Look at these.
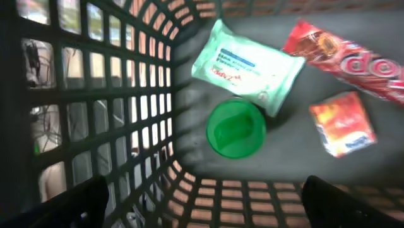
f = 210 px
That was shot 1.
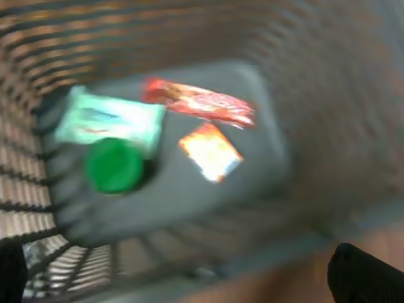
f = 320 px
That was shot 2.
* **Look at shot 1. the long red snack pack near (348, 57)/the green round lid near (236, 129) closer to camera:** The green round lid
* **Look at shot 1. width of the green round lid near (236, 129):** 2.5 inches
